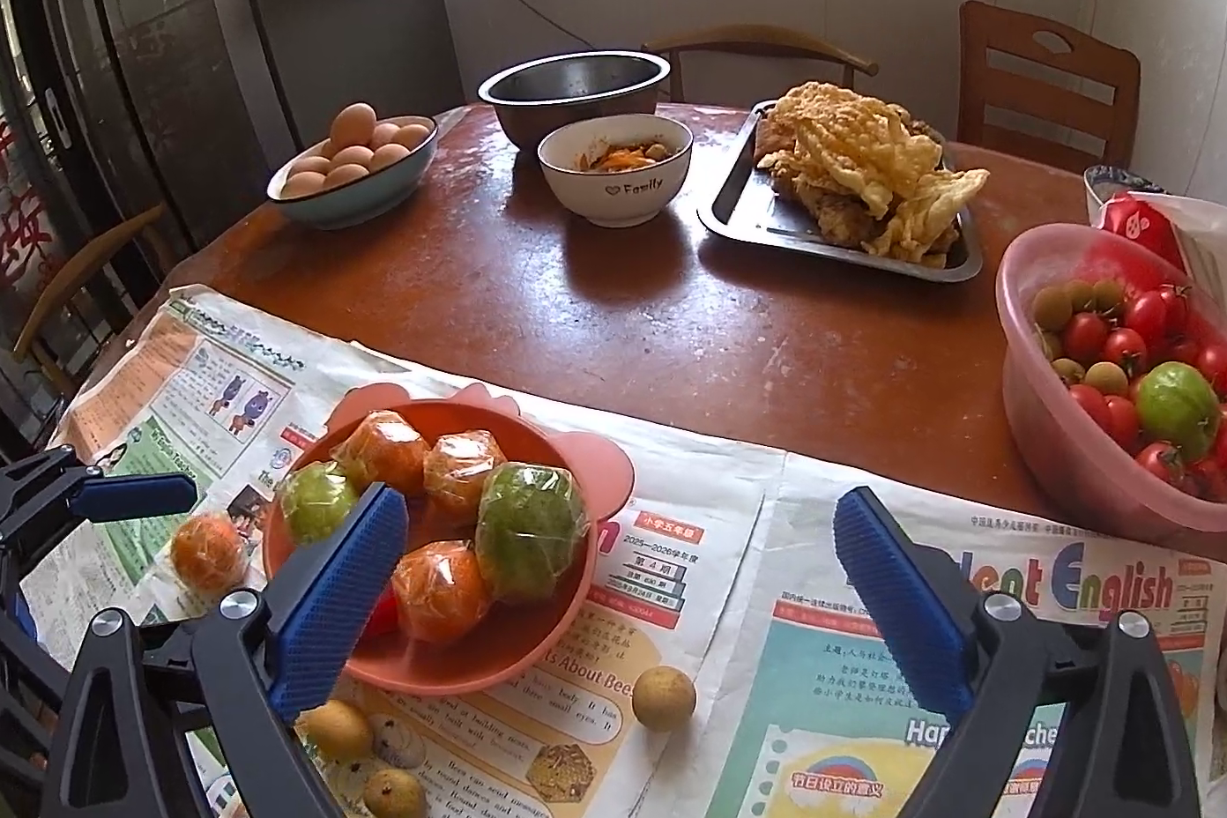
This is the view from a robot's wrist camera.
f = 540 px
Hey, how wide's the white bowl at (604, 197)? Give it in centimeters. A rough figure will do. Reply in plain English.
The true width of the white bowl at (604, 197) is 10 centimeters.

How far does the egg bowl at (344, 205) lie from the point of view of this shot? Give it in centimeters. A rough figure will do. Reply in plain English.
The range from the camera to the egg bowl at (344, 205) is 42 centimeters.

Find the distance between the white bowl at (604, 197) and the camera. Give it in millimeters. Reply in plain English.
The white bowl at (604, 197) is at a depth of 357 millimeters.

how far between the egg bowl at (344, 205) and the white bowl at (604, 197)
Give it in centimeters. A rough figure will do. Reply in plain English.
The straight-line distance between the egg bowl at (344, 205) and the white bowl at (604, 197) is 24 centimeters.

